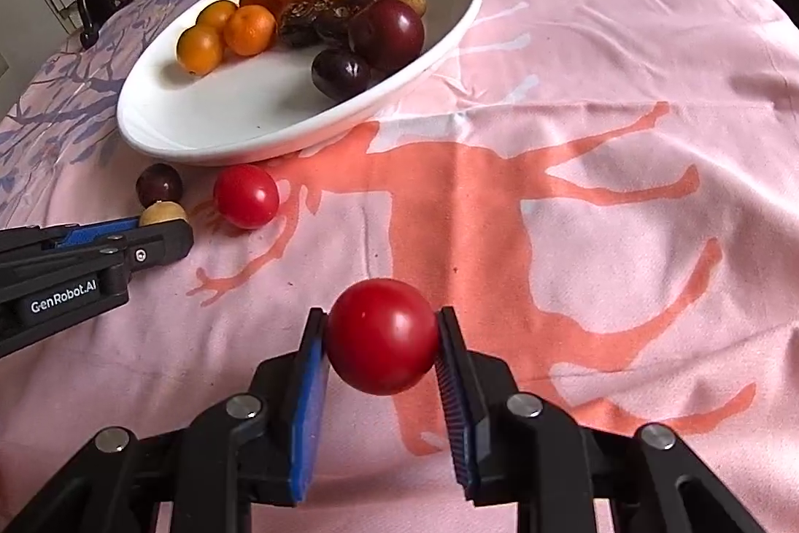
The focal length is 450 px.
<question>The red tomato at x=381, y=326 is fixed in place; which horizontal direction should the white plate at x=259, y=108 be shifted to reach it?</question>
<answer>right</answer>
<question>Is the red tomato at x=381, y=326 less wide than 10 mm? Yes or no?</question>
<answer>no</answer>
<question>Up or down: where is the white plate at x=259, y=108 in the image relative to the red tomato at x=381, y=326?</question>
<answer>up</answer>
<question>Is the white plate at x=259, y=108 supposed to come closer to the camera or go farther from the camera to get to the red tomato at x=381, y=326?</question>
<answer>closer</answer>
